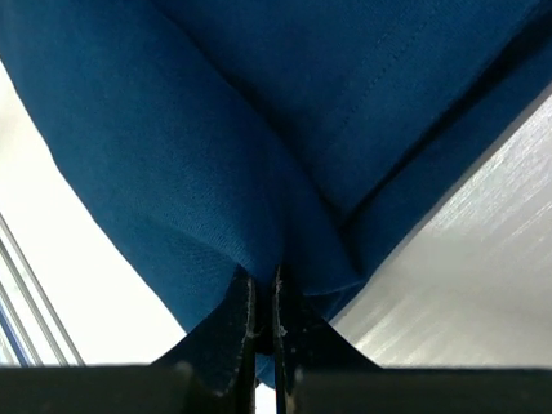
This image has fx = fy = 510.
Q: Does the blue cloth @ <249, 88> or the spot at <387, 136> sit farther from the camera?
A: blue cloth @ <249, 88>
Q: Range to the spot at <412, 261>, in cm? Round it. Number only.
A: 15
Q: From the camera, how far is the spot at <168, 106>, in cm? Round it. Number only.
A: 15
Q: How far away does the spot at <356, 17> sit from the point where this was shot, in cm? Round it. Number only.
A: 14
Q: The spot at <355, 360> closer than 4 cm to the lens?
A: nope
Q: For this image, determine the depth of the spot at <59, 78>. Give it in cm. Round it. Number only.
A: 17
